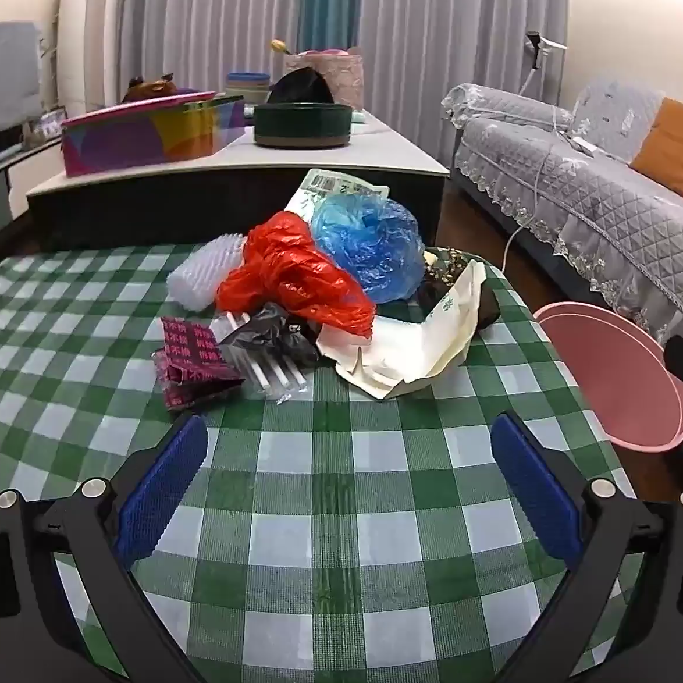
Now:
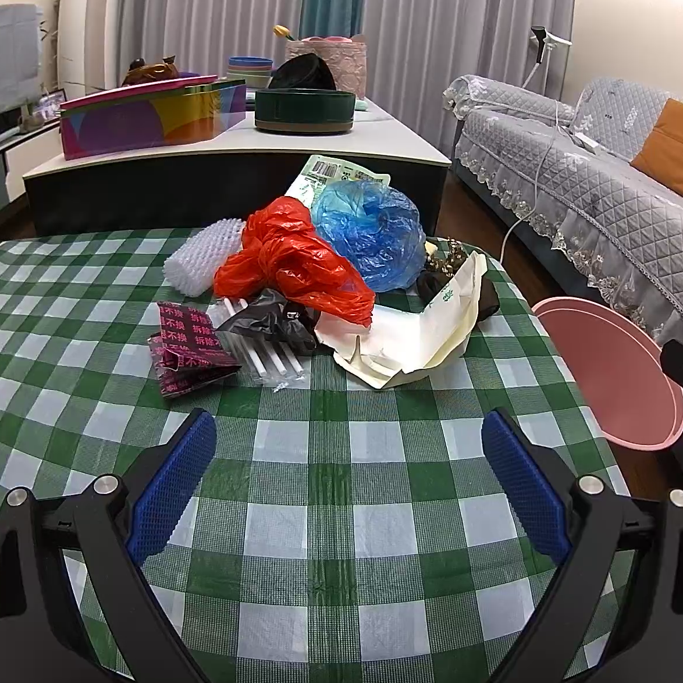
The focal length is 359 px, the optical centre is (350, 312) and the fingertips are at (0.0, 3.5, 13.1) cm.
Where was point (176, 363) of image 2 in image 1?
[180, 377]
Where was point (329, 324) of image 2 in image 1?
[331, 336]
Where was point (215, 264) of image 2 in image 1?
[217, 279]
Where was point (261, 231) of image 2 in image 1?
[262, 245]
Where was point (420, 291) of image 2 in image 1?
[421, 301]
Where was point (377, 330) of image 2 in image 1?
[378, 341]
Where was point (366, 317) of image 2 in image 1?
[366, 329]
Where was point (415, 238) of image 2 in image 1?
[414, 249]
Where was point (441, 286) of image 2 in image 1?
[441, 296]
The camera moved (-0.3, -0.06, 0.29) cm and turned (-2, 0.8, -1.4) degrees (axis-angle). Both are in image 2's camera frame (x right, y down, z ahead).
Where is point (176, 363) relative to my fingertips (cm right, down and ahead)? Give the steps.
In image 1: (180, 377)
Lens distortion: too large to triangulate
Estimated depth ≈ 21.0 cm
Right of the camera ≈ -11.2 cm
Down from the camera ≈ 3.3 cm
From the fingertips = (right, down, depth) - fingertips = (-11.2, 3.3, 21.0) - (0.0, 3.5, 13.1) = (-11.2, -0.2, 7.9) cm
Between the fingers? no
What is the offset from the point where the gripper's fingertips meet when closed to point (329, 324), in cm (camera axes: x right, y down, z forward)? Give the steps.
In image 1: (331, 336)
Lens distortion: small
Corrected for the turn = (331, 336) rotated by (2, -0.8, 1.4) degrees = (326, 323)
Shift in x = 326 - 329 = -3 px, too small to triangulate
Estimated depth ≈ 26.2 cm
Right of the camera = (x - centre x) · depth / focal length = (329 - 350) · 26.2 / 359 = -1.5 cm
Down from the camera = (y - centre y) · depth / focal length = (324 - 312) · 26.2 / 359 = 0.9 cm
From the fingertips = (right, down, depth) - fingertips = (-1.5, 0.9, 26.2) - (0.0, 3.5, 13.1) = (-1.5, -2.6, 13.1) cm
Between the fingers? no
